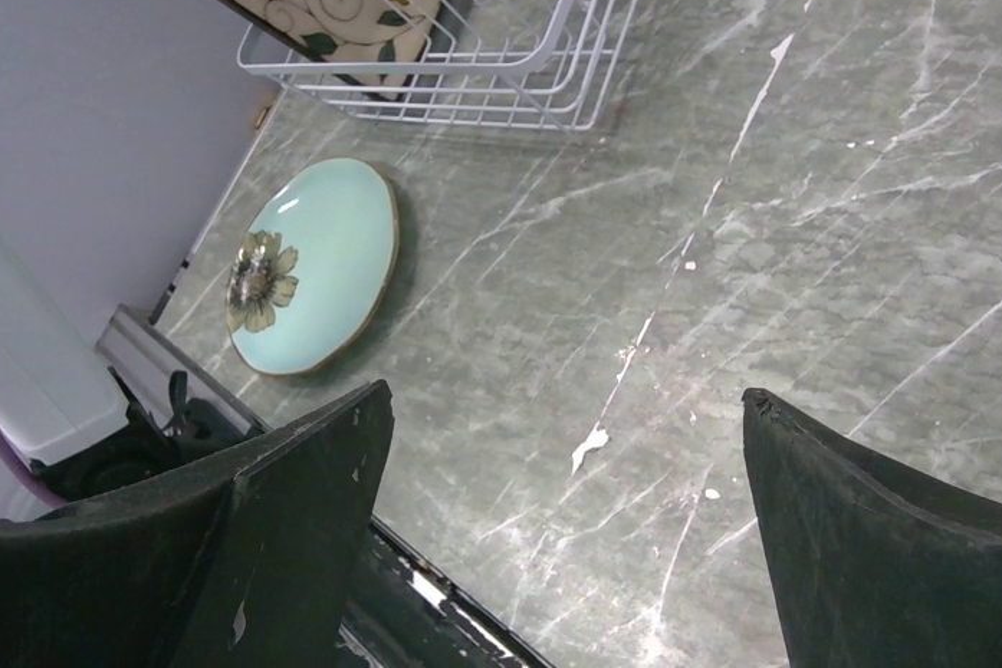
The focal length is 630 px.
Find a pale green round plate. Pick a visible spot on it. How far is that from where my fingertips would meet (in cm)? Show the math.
Where the fingertips would meet: pixel (562, 399), depth ≈ 14.9 cm
Pale green round plate: pixel (318, 244), depth ≈ 55.7 cm
Ahead = object depth − fingertip depth = 55.7 − 14.9 = 40.8 cm
Right of the fingertips ≈ -23.4 cm
Down from the fingertips ≈ -8.6 cm
Straight-line distance = √(ahead² + right² + down²) = √(40.8² + (-23.4)² + (-8.6)²) = 47.8 cm
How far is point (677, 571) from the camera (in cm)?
35.1
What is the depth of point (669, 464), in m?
0.371
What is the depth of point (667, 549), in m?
0.357
